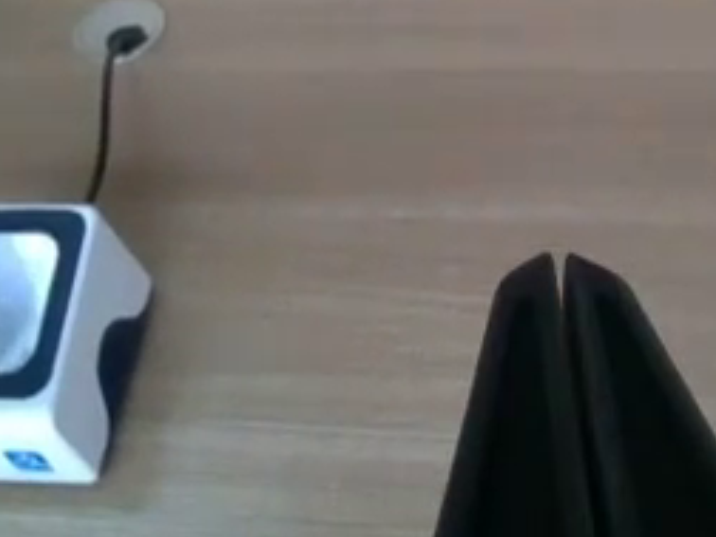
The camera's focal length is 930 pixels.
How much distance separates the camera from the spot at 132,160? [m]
approx. 0.541 meters
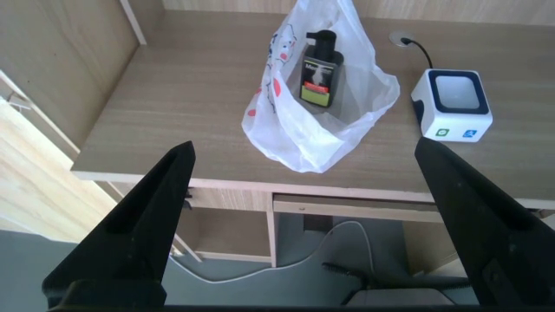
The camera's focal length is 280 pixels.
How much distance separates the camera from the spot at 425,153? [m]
approx. 0.119 meters
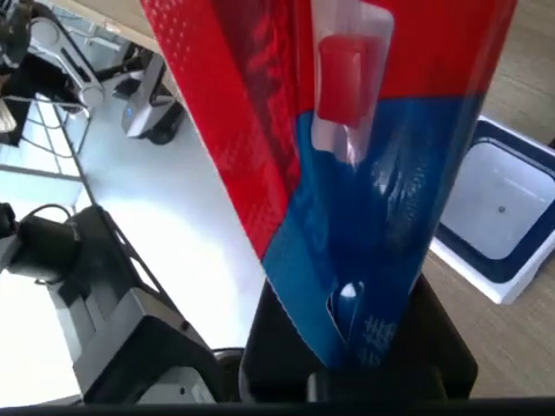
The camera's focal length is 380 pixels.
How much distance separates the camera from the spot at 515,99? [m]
approx. 0.301 meters
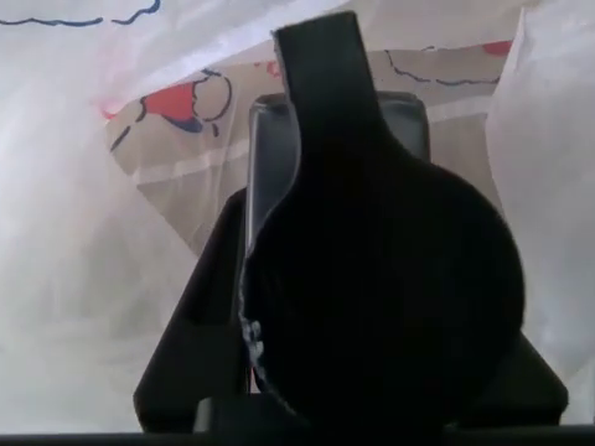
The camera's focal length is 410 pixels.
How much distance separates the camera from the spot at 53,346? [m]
approx. 0.159 meters
